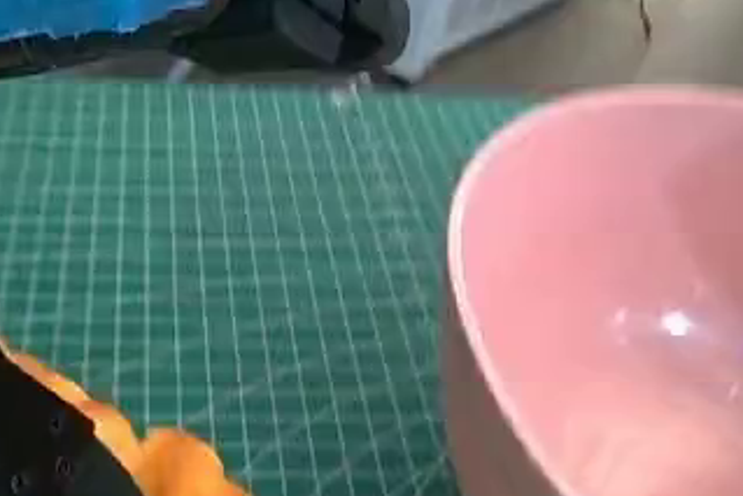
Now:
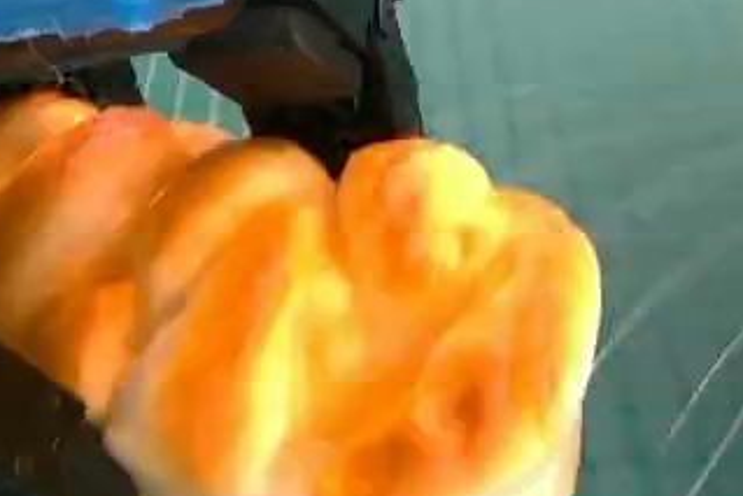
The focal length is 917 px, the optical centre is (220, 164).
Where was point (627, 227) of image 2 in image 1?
[315, 428]
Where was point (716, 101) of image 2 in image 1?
[376, 343]
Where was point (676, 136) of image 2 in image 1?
[350, 365]
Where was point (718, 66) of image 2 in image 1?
[380, 317]
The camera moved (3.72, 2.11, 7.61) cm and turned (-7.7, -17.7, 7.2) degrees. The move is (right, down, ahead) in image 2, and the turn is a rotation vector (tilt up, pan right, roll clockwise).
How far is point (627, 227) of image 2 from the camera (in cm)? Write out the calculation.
Same point in image 1: (315, 428)
Lens distortion: small
Without the rotation = (315, 428) rotated by (7.7, 17.7, -7.2) degrees = (641, 282)
Shift in y = 282 - 227 = 55 px
Pixels from centre = 282 - 164 = 118 px
Depth = (focal length · move down - pixels from centre · move ahead) / shift = (917 · 2.11 - 118 · 7.61) / 55 = (1934.87 - 897.98) / 55 = 1036.89 / 55 = 18.9 cm
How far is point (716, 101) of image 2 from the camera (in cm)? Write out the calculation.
Same point in image 1: (376, 343)
Lens distortion: small
Without the rotation = (376, 343) rotated by (7.7, 17.7, -7.2) degrees = (705, 188)
Shift in y = 188 - 101 = 87 px
Pixels from centre = 188 - 164 = 24 px
Depth = (focal length · move down - pixels from centre · move ahead) / shift = (917 · 2.11 - 24 · 7.61) / 87 = (1934.87 - 182.64) / 87 = 1752.23 / 87 = 20.1 cm
